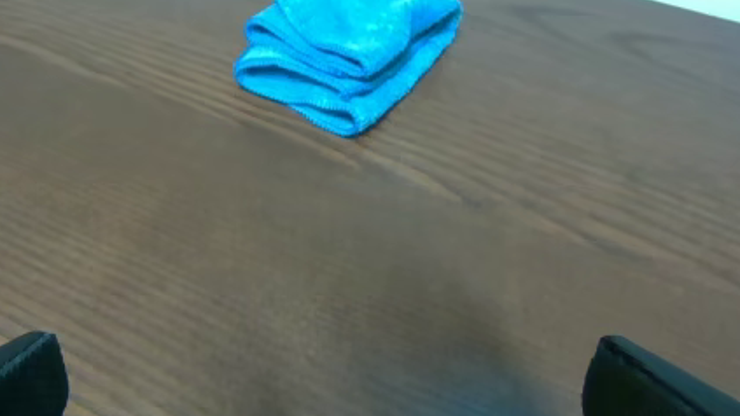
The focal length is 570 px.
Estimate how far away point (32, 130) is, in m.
0.333
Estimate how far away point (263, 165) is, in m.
0.330
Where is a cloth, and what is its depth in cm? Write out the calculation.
Pixel: (354, 32)
Endpoints: (270, 7), (422, 75)
Size in pixels = √((422 - 270)² + (75 - 7)²) = 167 px
Real size ≈ 11.4 cm
Distance from the camera = focal length · real size / size in pixels = 570 · 11.4 / 167 = 38.9 cm
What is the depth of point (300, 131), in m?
0.354
